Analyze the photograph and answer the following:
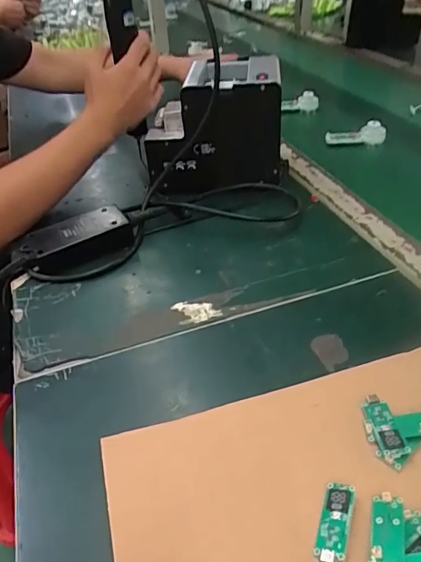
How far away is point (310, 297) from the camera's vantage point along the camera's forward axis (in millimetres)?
483

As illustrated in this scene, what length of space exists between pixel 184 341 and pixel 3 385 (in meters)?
0.47

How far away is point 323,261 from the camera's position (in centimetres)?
52.0

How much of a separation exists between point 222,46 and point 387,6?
0.44 m

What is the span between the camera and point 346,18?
4.101 ft

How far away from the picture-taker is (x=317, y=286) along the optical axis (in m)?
0.49

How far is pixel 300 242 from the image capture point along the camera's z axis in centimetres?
55.7

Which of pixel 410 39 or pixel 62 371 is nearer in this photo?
pixel 62 371

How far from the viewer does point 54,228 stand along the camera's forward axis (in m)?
0.55

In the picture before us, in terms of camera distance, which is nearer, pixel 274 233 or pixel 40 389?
pixel 40 389

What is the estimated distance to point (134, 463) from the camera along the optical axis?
0.35 meters

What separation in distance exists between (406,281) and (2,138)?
0.95m

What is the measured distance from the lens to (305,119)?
0.92 metres

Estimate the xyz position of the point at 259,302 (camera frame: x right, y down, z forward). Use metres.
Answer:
(0.050, 0.022, 0.479)

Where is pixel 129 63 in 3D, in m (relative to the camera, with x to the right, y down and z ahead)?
(-0.109, -0.294, 0.642)

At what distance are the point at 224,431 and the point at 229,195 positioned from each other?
35.2 cm

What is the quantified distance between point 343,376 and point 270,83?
0.37 m

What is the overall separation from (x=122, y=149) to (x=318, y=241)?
34.8 cm

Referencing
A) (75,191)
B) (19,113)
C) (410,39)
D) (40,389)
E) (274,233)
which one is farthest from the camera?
(410,39)

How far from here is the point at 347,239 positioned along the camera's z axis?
55.3cm

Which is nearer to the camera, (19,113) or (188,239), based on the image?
(188,239)

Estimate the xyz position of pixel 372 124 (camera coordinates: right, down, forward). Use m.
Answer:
(0.257, -0.247, 0.752)

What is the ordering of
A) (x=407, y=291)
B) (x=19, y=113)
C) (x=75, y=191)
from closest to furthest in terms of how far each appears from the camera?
(x=407, y=291)
(x=75, y=191)
(x=19, y=113)
